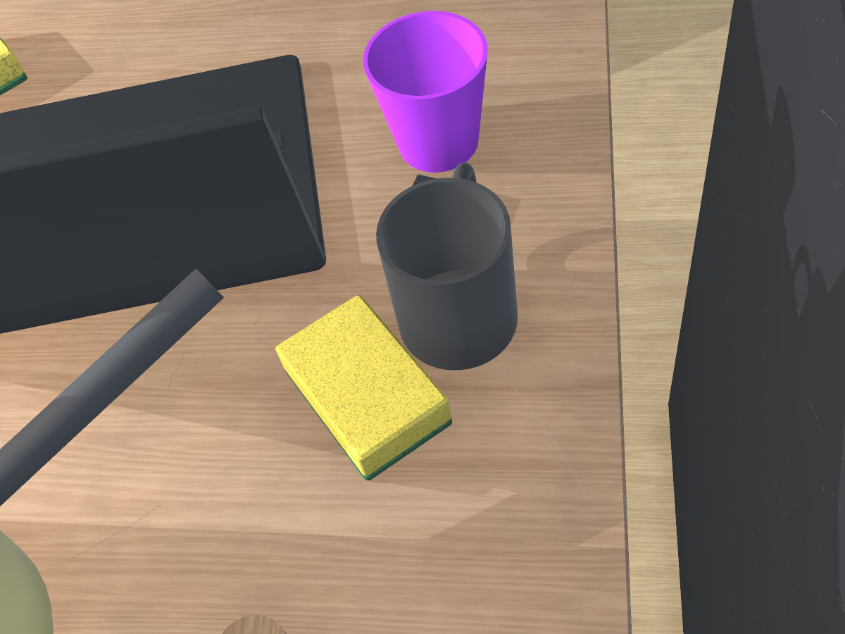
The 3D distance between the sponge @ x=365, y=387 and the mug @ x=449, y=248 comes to 0.111 meters.
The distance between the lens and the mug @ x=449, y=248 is 0.659 meters.
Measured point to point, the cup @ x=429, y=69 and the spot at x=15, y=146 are 0.320 meters apart.
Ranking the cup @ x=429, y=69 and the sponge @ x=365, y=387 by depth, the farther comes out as the cup.
